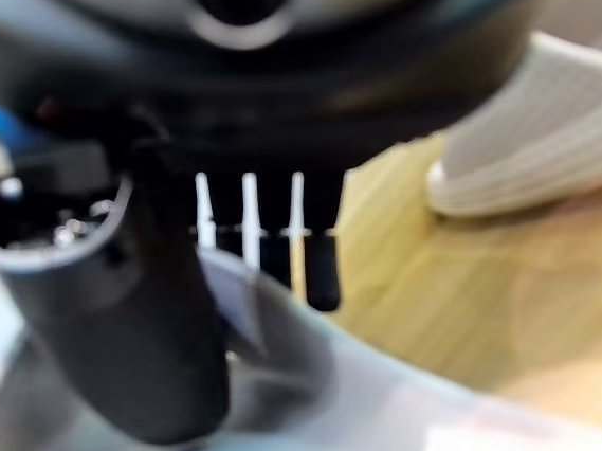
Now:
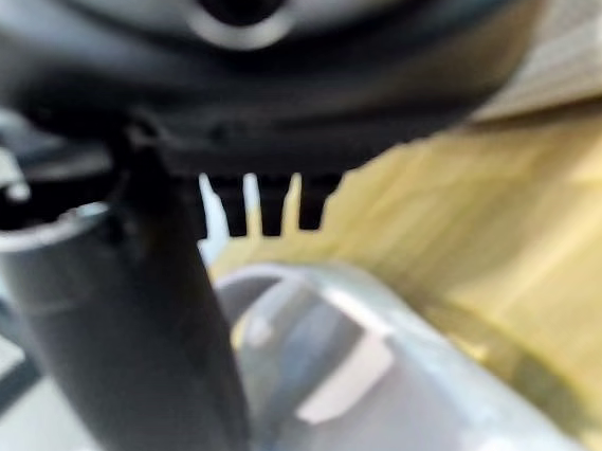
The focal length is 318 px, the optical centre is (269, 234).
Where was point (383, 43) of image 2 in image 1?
on the gripper
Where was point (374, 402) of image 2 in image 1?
out of view
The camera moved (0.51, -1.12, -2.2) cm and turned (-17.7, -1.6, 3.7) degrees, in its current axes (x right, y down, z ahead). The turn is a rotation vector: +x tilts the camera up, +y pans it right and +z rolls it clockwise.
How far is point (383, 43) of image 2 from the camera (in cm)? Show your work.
In image 1: it moves with the camera, so can't triangulate
Depth by eye ~ 4.3 cm
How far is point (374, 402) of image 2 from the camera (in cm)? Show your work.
In image 1: out of view, so can't triangulate
Depth by eye ~ 12.1 cm
